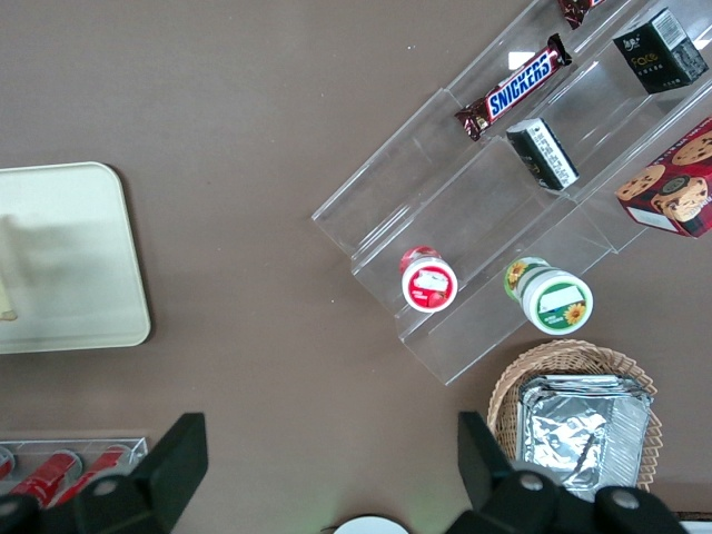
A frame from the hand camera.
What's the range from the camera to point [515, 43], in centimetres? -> Approximately 51.8 centimetres
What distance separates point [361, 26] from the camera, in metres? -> Approximately 0.522 metres
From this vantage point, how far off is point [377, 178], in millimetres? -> Approximately 562 millimetres
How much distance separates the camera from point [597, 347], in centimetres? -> Approximately 58.6 centimetres
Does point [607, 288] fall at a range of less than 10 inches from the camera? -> Nope
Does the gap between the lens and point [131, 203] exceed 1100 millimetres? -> Nope
